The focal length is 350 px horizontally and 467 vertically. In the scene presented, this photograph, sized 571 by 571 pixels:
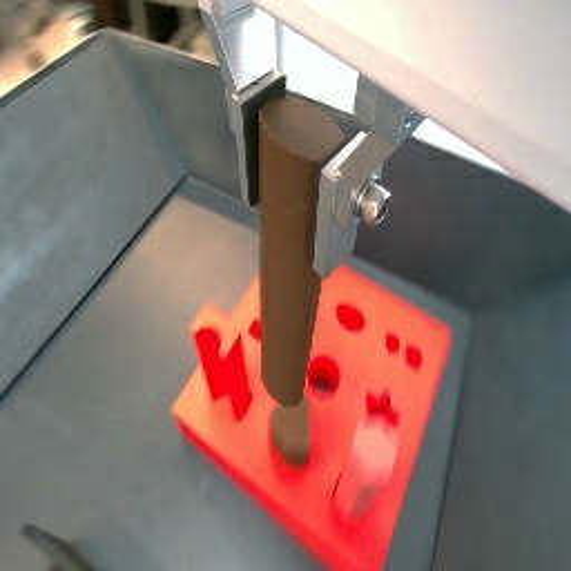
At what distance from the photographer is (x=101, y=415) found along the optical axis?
413 millimetres

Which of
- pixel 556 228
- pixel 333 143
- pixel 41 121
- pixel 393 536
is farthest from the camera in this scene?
pixel 41 121

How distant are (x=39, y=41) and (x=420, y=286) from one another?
9.192 feet

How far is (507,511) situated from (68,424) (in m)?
0.469

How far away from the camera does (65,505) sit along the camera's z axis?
368 mm

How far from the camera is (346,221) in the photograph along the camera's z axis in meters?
0.114

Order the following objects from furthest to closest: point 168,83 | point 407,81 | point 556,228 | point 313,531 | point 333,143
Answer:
point 168,83
point 556,228
point 313,531
point 333,143
point 407,81

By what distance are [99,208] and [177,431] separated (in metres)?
0.284

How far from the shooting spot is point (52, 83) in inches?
19.56

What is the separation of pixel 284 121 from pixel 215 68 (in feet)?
1.455

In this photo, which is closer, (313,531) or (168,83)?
(313,531)

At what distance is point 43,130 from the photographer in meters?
0.482

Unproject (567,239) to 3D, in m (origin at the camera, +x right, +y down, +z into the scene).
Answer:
(0.325, -0.039, 0.388)

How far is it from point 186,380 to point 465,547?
325mm

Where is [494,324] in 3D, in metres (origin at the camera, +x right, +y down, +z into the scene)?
(0.274, 0.037, 0.440)

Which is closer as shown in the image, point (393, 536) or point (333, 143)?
point (333, 143)

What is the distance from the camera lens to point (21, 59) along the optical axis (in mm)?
2175

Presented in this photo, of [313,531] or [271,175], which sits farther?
[313,531]

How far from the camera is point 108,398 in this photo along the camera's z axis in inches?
16.67

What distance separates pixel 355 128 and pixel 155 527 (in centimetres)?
41.9

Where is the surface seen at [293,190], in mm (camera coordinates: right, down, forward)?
(5, -25, 125)

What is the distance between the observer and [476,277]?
454 mm

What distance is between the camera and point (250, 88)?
0.414 ft
